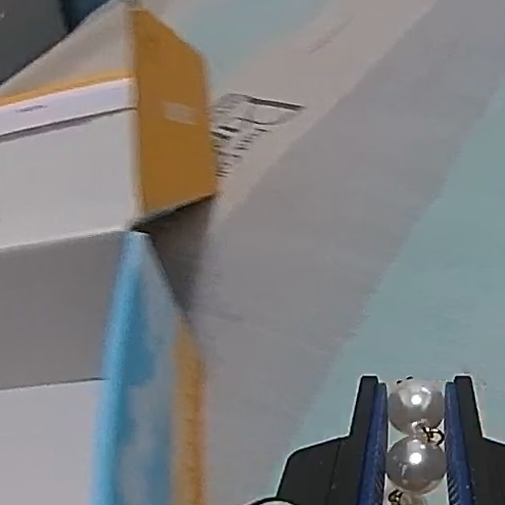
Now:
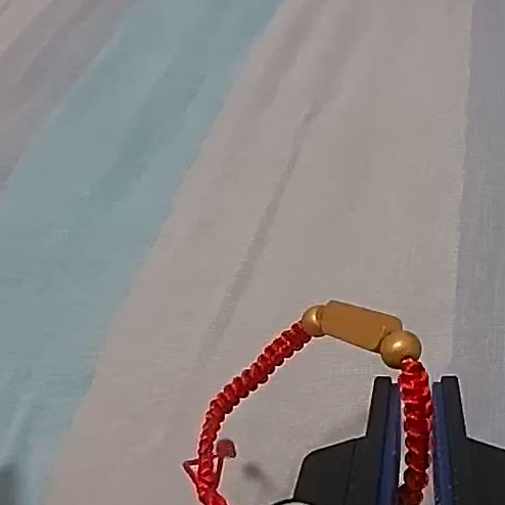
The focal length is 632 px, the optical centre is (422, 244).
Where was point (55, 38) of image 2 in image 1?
[434, 70]
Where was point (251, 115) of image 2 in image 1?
out of view
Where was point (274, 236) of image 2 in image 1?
out of view
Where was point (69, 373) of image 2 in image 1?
out of view
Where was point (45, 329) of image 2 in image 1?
out of view
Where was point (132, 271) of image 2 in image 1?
out of view
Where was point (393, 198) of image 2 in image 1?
out of view
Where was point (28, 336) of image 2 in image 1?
out of view
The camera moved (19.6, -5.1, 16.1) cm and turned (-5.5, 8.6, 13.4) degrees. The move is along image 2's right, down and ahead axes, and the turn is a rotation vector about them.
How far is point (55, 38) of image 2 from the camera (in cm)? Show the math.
Match in image 1: (434, 70)
Lens distortion: too large to triangulate
Depth by eye ≈ 47.9 cm
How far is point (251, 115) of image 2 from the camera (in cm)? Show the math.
Match in image 1: out of view, so can't triangulate
Depth by eye ≈ 35.3 cm
